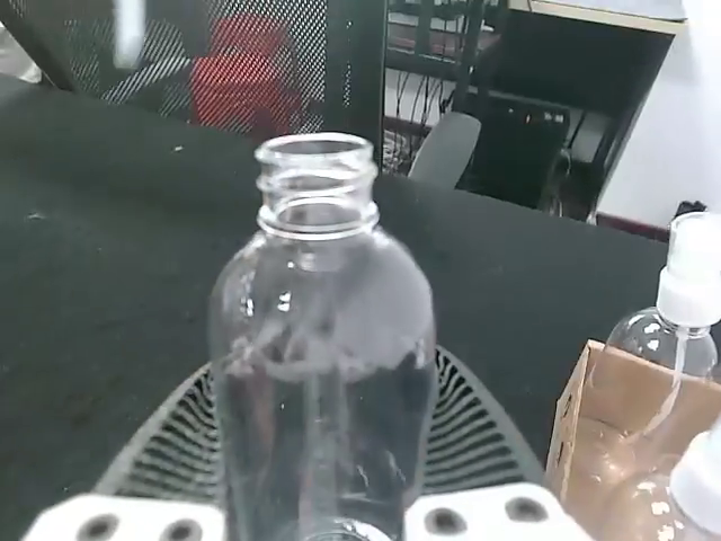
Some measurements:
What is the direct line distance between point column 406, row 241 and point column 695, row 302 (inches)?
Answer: 7.8 inches.
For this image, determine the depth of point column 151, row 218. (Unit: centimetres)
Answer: 38.2 centimetres.
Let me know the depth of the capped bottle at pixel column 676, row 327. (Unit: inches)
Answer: 8.8 inches.
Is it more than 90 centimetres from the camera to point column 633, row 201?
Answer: Yep.
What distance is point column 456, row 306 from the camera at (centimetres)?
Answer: 33.3 centimetres.
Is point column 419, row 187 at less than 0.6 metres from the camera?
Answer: Yep.
